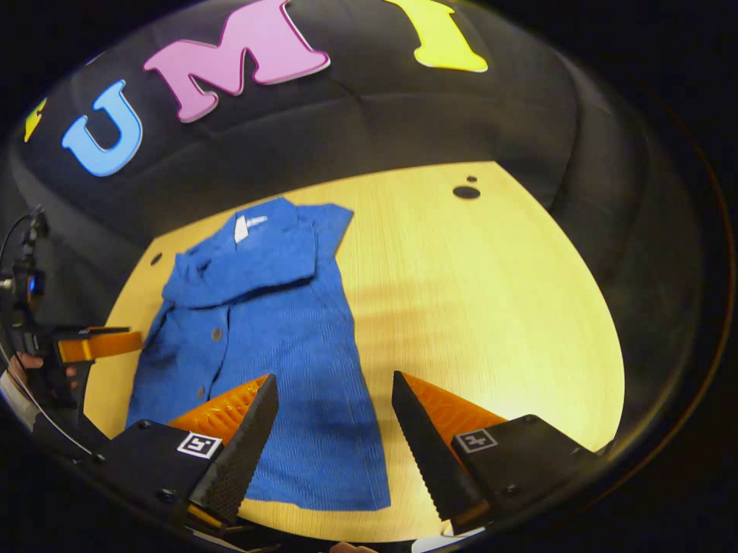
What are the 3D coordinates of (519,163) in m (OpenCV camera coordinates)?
(0.443, -0.359, 0.535)

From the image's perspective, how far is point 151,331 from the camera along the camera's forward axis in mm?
332

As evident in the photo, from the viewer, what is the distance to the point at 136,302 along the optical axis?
45.4 cm

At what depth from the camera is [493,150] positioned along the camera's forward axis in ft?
1.657

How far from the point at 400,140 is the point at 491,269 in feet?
1.286

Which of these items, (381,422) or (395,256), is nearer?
(381,422)

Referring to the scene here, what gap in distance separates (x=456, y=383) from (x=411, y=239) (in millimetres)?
260

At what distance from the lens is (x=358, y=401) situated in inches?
9.05

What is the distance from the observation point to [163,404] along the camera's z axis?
0.233 meters

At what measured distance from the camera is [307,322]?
1.016 ft

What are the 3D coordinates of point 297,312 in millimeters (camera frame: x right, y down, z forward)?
(-98, 57, 324)

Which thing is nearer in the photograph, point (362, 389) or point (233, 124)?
point (362, 389)

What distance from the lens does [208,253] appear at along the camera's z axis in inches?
19.74

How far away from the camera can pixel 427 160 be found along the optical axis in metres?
0.544

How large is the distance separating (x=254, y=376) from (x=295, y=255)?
22.6 cm

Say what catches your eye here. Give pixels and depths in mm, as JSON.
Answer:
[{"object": "garment", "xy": [267, 330], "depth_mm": 310}, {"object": "table", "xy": [497, 307], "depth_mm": 282}]

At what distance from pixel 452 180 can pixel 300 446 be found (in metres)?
0.601

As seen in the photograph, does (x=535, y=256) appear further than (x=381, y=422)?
Yes
